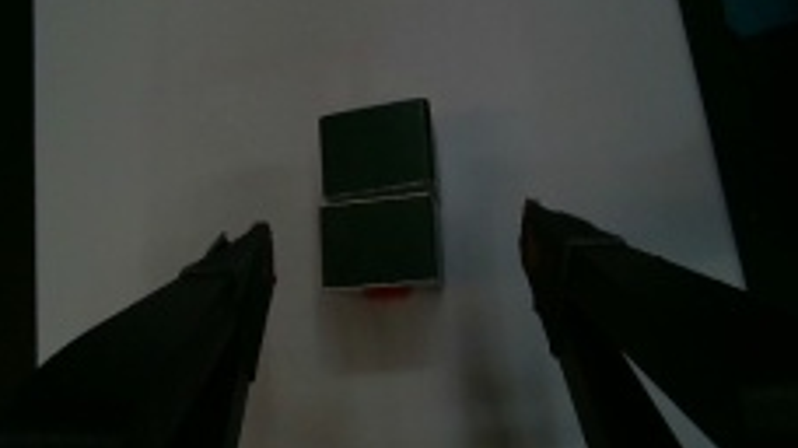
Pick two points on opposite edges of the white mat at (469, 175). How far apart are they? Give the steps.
Real size ≈ 25.9 cm
Opposite edges: (36, 175), (715, 175)
Apparent size = 715 - 36 = 679 px
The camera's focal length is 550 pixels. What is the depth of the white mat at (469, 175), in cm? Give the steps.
Distance from the camera = focal length × real size / apparent size = 550 × 25.9 / 679 = 21.0 cm
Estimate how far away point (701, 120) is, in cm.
18.6
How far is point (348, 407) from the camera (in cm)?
18.9
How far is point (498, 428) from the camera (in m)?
0.179
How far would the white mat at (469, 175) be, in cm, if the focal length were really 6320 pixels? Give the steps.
Distance from the camera = focal length × real size / apparent size = 6320 × 25.9 / 679 = 241.1 cm
